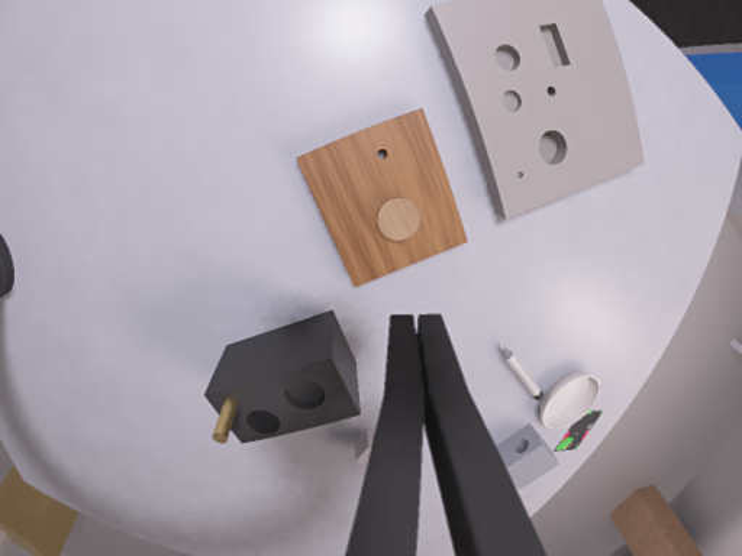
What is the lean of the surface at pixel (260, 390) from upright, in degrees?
about 90 deg
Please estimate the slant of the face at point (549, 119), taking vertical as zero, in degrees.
about 90 deg
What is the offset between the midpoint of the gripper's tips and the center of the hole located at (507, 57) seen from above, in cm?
about 17.0 cm
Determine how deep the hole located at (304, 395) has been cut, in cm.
about 0.9 cm
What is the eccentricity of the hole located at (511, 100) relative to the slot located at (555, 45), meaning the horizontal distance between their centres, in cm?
about 7.2 cm
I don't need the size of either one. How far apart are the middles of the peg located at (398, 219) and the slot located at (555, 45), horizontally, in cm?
about 20.5 cm
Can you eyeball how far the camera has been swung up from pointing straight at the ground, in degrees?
about 23 deg
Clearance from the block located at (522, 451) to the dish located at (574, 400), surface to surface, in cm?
about 1.6 cm
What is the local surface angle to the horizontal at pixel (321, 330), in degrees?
about 90 deg
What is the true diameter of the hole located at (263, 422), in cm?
about 2.9 cm
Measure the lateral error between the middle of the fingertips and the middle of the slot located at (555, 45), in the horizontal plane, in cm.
about 21.7 cm
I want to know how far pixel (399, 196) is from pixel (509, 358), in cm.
about 20.7 cm
